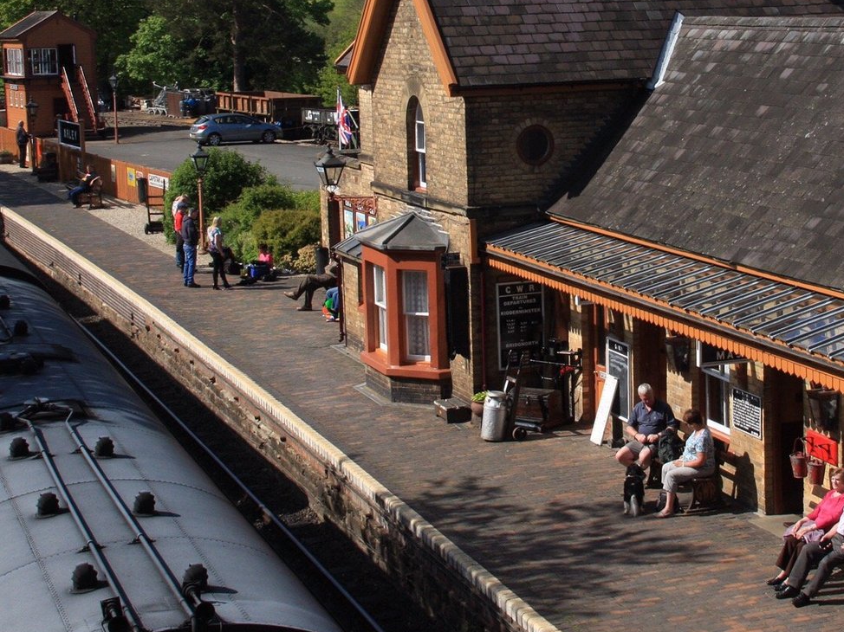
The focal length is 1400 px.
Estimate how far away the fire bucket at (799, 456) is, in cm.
1288.3
